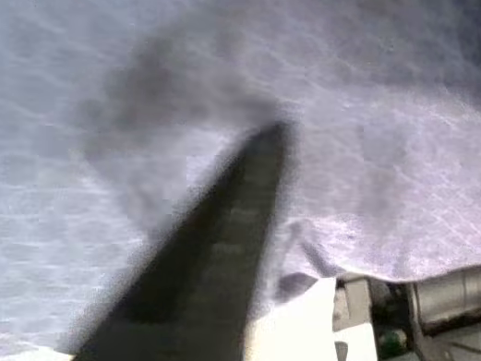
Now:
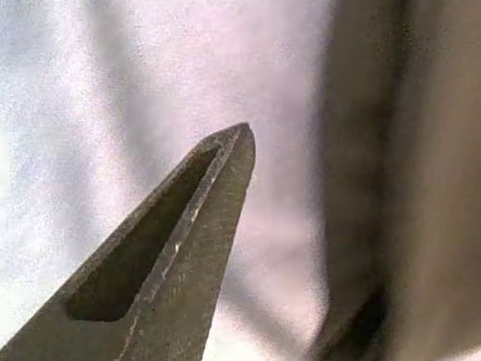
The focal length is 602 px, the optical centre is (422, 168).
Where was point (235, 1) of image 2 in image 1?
out of view
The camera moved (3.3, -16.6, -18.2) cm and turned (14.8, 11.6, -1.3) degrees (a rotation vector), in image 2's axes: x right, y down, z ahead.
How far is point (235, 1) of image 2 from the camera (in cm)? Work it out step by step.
In image 1: out of view, so can't triangulate
Estimated depth ≈ 23.5 cm
